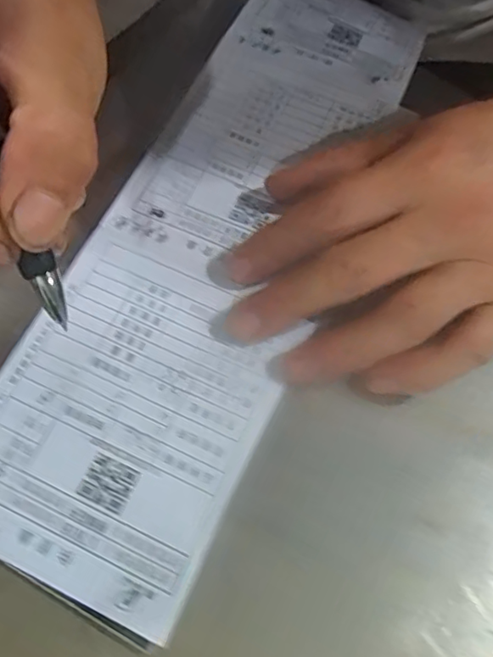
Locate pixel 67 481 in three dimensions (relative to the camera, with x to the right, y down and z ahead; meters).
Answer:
(-0.061, 0.052, 0.185)

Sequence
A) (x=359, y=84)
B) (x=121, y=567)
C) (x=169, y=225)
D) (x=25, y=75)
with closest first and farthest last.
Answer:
(x=25, y=75) → (x=121, y=567) → (x=169, y=225) → (x=359, y=84)

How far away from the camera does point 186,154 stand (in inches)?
10.07

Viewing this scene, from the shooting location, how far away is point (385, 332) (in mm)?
197

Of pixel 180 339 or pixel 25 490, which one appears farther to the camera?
pixel 180 339

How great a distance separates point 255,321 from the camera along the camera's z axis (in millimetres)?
211

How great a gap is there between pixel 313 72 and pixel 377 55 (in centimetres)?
3.8

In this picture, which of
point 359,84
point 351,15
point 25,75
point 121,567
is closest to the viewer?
point 25,75

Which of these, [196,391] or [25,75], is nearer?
[25,75]

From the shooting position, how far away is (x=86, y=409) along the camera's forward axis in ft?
0.645

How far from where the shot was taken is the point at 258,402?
0.205m

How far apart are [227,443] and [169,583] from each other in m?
0.049

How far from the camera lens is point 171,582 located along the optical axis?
17.4 centimetres

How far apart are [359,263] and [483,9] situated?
1.318 ft

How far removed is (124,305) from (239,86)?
0.431 ft

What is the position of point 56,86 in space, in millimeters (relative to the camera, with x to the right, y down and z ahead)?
(-53, -66, 151)

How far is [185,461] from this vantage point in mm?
193

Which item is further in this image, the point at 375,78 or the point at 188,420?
the point at 375,78

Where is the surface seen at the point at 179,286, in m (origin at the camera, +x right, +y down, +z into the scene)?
(-0.028, -0.016, 0.225)

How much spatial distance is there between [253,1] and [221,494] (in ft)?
0.846

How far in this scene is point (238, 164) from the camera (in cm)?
25.7

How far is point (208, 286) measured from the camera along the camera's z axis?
22.6 centimetres
